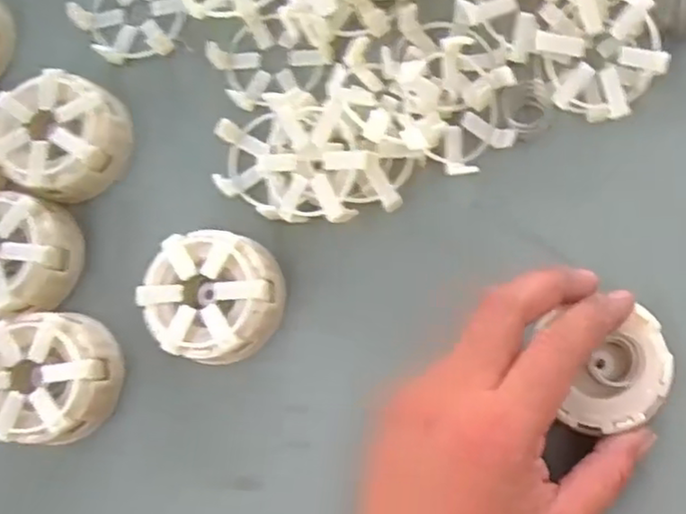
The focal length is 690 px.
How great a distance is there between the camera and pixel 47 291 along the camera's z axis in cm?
36.8

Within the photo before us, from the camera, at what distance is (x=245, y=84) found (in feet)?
1.229

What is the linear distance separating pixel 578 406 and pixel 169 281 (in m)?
0.200

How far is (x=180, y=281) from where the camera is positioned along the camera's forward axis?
13.29 inches

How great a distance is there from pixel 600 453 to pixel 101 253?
26.7cm

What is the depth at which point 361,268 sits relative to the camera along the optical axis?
0.337 m

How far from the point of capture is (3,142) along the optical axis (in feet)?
1.210

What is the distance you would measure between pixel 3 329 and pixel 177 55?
0.162 meters

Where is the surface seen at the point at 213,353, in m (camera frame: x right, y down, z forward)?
(-0.057, 0.046, 0.334)

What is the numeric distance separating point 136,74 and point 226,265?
0.412 ft

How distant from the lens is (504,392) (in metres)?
0.255

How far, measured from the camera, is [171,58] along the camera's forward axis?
38.9cm

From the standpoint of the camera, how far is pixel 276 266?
0.348 metres

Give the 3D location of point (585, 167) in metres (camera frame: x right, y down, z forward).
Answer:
(0.121, -0.044, 0.324)

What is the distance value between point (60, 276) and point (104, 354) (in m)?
0.046

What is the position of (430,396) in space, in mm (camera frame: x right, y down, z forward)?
(38, 59, 280)

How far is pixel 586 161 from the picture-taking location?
0.324m
